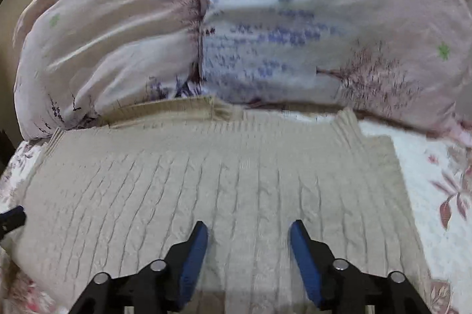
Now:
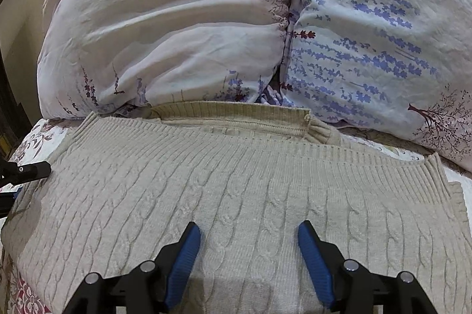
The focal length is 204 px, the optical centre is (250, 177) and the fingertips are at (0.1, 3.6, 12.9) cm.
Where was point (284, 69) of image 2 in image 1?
[200, 64]
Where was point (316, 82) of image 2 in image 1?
[221, 70]
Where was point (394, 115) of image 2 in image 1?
[303, 83]
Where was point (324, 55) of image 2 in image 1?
[223, 45]
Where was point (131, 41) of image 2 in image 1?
[79, 67]
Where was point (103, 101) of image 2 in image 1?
[67, 118]
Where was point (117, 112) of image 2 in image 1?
[79, 125]
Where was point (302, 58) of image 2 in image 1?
[208, 52]
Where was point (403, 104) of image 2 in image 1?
[309, 70]
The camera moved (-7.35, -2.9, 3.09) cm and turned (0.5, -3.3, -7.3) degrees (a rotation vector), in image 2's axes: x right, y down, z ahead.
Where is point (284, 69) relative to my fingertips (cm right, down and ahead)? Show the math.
Same point in image 1: (200, 64)
Lens distortion: too large to triangulate
Depth by eye: about 20.8 cm
Right of the camera: about 3.9 cm
Down from the camera: about -12.5 cm
From the fingertips = (right, down, depth) - fingertips = (3.9, -12.5, 20.8) - (0.1, 3.6, 12.9) = (3.8, -16.1, 7.9) cm
If I closed now, would that point be between the fingertips? no
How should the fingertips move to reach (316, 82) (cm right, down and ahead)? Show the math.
Same point in image 1: (221, 70)
Lens distortion: too large to triangulate
Depth by eye: about 18.8 cm
Right of the camera: about 6.9 cm
Down from the camera: about -10.0 cm
From the fingertips = (right, down, depth) - fingertips = (6.9, -10.0, 18.8) - (0.1, 3.6, 12.9) = (6.8, -13.6, 5.9) cm
If I closed now, would that point be between the fingertips? no
